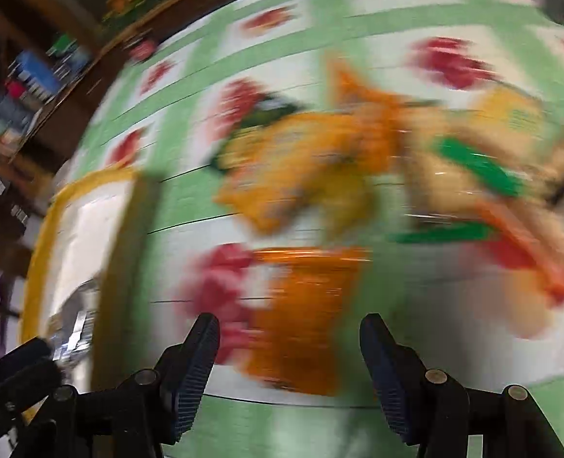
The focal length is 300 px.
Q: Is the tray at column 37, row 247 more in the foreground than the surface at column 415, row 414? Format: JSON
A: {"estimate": false}
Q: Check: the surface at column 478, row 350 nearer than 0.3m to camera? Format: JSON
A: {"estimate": true}
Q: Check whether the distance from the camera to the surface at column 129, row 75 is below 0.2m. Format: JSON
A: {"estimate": false}
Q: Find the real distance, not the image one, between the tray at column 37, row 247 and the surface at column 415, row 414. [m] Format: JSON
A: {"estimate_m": 0.421}
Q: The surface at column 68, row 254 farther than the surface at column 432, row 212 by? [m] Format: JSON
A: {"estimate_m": 0.173}
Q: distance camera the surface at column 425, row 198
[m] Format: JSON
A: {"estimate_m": 0.155}
